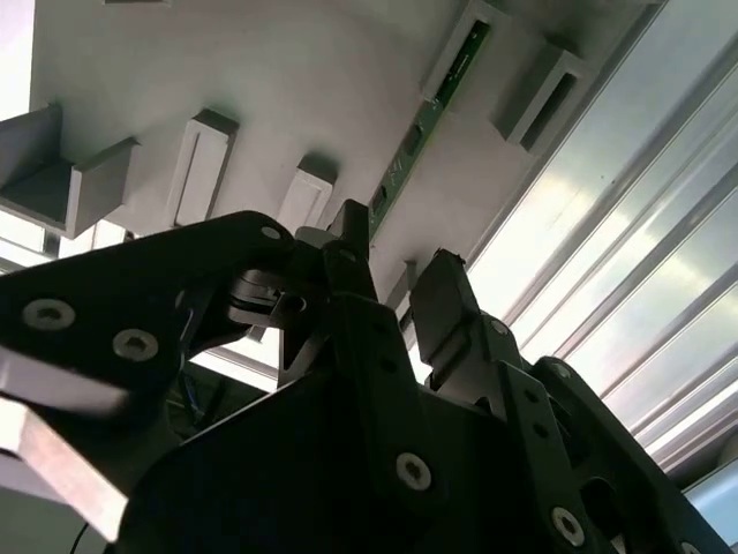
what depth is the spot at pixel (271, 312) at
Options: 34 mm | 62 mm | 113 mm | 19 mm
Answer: 113 mm
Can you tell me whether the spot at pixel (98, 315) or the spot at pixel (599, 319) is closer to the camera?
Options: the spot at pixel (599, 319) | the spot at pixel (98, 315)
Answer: the spot at pixel (98, 315)
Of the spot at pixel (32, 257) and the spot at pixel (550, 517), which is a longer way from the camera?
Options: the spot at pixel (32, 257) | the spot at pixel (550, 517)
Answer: the spot at pixel (32, 257)
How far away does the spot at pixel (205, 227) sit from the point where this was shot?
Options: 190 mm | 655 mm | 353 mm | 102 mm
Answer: 102 mm
